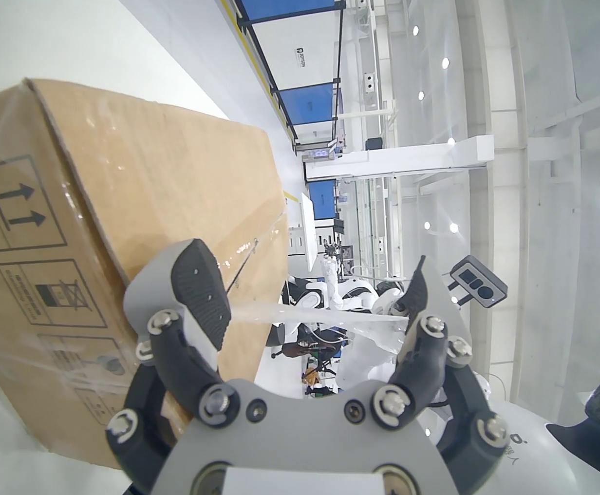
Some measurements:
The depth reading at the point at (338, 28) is 256 centimeters.
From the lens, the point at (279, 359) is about 323 centimeters away.
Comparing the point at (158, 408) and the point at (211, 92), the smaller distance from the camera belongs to the point at (158, 408).
